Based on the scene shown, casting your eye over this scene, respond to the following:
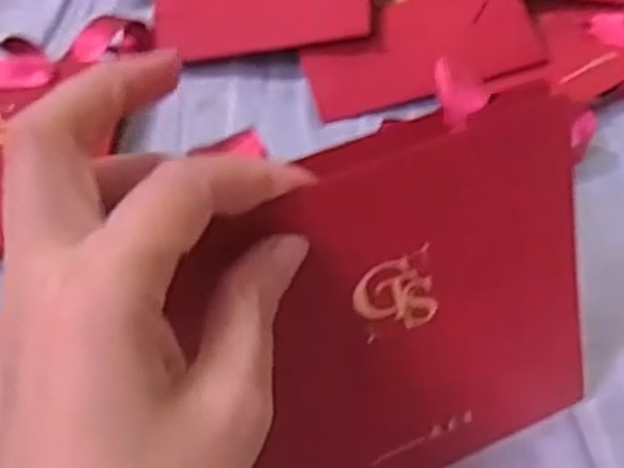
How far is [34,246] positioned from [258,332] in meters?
0.055

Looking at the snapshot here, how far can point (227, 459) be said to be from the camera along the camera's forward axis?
0.630 ft

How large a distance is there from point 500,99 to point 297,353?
0.102 meters

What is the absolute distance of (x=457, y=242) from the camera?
0.260 m

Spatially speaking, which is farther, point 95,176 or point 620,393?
point 620,393

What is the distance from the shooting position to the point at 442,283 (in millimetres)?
266

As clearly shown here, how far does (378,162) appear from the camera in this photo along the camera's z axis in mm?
245

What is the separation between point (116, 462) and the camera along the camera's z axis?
18.1 centimetres

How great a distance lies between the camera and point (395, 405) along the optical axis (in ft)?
0.943

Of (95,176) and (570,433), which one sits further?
(570,433)

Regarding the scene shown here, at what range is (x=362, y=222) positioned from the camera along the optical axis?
247 mm

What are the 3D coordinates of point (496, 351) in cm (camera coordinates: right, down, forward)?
(6.7, 4.3, 28.9)

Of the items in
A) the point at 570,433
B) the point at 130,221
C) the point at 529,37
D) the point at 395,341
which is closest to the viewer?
the point at 130,221

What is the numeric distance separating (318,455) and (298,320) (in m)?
0.061

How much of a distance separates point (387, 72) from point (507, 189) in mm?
240

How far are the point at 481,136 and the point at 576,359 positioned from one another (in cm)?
10.5

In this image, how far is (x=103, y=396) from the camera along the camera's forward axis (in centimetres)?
18.4

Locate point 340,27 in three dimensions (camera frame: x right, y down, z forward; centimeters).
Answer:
(1.9, -12.5, 50.1)

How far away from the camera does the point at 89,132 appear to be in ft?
0.719

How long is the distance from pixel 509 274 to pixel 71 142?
0.143m

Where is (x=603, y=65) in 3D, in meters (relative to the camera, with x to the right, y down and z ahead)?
(0.171, -0.101, 0.460)

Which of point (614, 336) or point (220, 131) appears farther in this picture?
point (220, 131)

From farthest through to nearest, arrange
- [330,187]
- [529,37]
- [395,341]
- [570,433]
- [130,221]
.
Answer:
[529,37]
[570,433]
[395,341]
[330,187]
[130,221]
